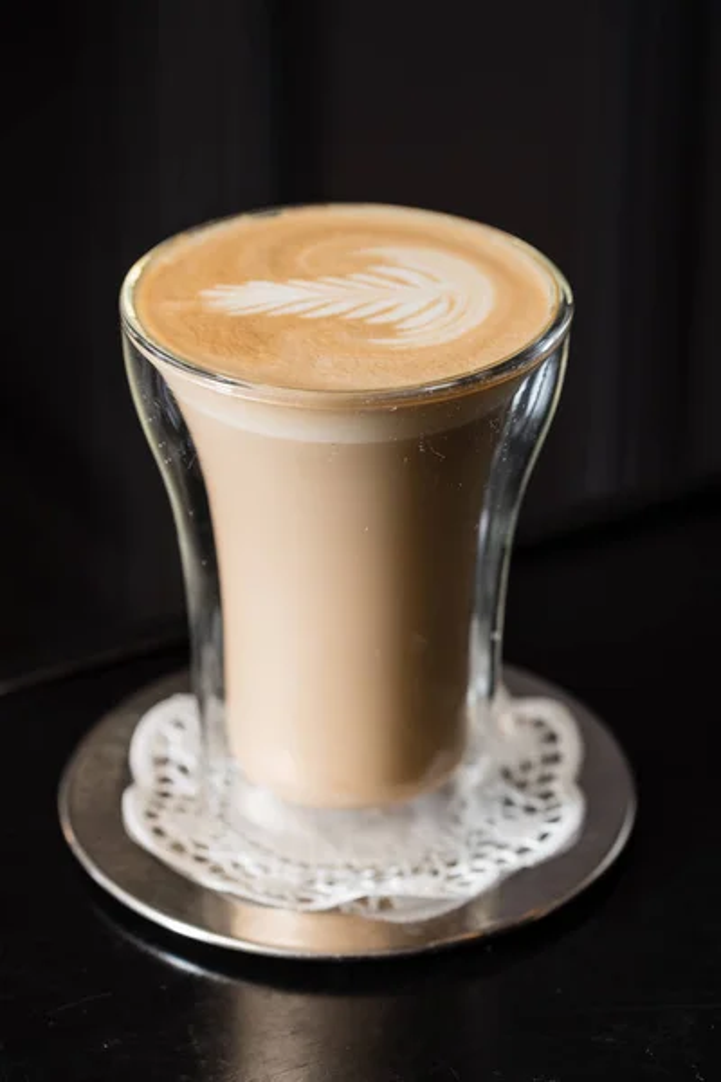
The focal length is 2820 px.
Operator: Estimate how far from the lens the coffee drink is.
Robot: 51.7 cm.
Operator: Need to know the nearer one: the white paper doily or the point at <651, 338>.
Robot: The white paper doily.
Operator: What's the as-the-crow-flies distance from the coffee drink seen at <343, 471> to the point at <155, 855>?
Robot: 9.6 cm.
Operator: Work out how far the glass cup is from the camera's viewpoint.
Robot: 53.0 cm.
